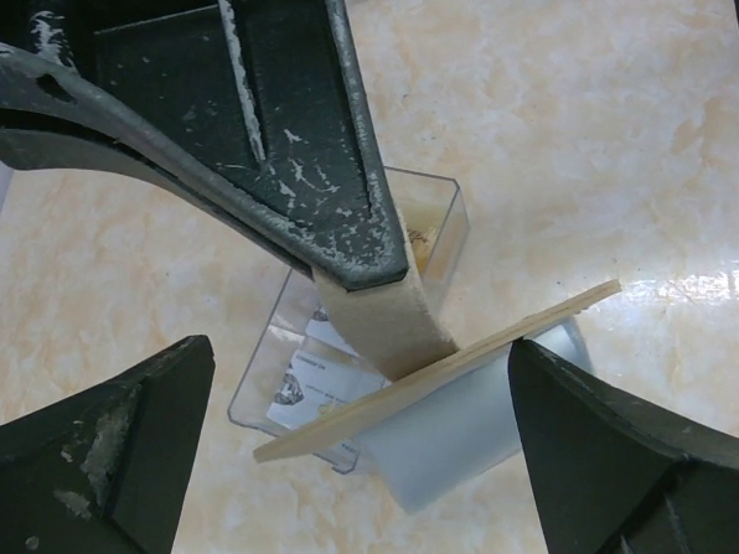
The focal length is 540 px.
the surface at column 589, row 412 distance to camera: 10 centimeters
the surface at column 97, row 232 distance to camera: 52 centimeters
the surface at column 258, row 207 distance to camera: 10 centimeters
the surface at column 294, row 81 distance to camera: 11 centimeters
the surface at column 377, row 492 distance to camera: 36 centimeters
